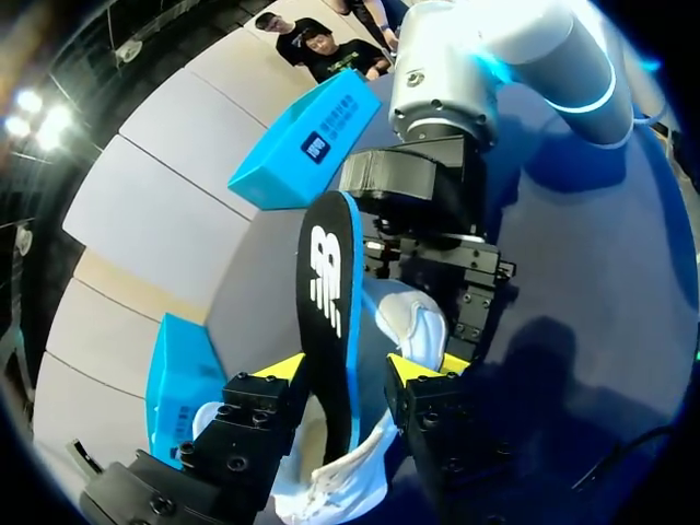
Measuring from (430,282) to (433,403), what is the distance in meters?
0.171

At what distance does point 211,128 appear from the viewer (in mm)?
1374

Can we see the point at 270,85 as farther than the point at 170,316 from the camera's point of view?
Yes

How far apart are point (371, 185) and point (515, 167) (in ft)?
0.767

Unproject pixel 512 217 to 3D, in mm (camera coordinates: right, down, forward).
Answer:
(172, -53, 194)

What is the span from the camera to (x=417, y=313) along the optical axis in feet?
0.417

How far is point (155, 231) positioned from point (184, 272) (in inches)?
15.61

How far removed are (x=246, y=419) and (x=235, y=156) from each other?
2.020m

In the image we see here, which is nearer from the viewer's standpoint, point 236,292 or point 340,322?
point 340,322

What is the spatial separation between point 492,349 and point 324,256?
16.0 cm

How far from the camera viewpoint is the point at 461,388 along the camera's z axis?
0.071 meters

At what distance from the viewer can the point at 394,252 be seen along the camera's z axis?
0.657ft

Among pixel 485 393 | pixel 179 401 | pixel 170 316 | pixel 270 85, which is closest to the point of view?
pixel 485 393

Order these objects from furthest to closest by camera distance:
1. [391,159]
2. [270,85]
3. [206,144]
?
[270,85] → [206,144] → [391,159]

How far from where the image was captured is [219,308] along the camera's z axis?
56.6cm

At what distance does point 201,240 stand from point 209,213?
21.1 centimetres

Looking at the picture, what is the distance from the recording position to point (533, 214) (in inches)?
7.00

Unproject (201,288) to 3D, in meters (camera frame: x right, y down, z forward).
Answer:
(-1.154, 0.159, 1.560)

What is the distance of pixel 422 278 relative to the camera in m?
0.235

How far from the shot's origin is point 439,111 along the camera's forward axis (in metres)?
0.126

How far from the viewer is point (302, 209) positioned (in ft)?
1.594

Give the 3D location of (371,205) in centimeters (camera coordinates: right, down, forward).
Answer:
(1.3, -3.4, 12.3)

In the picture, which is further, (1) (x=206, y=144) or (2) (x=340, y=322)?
(1) (x=206, y=144)
